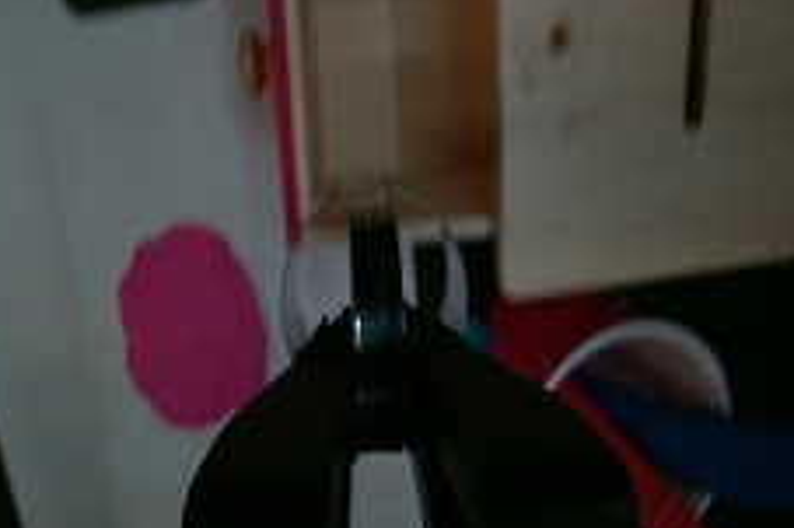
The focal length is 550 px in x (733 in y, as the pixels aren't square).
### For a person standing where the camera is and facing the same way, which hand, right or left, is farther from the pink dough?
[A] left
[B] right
B

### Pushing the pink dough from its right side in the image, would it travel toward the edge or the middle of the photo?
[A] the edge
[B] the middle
A

